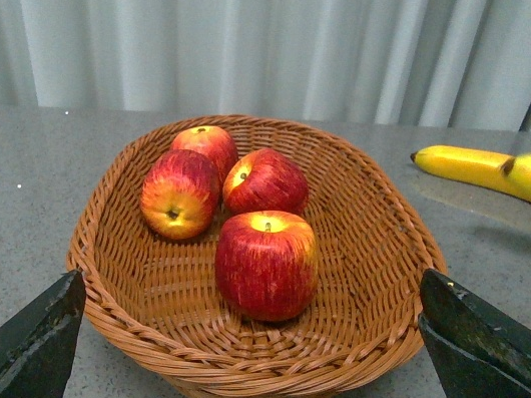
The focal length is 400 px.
How far is the red apple located at (264, 180) from my fingertips, in inches? Return JSON.
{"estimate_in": 8.5}
Compute the lateral displacement of the apple basket located at (155, 304) from the center of the fingertips. In inches, please. Return JSON. Positive means right.
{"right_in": -1.8}
in gripper-cam coordinates, is the apple basket located at (155, 304) an up move or a down move? Return JSON.
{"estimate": "down"}
What forward advance puts the fingertips level with the apple basket located at (155, 304), in inches? Return JSON.
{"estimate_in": 4.8}
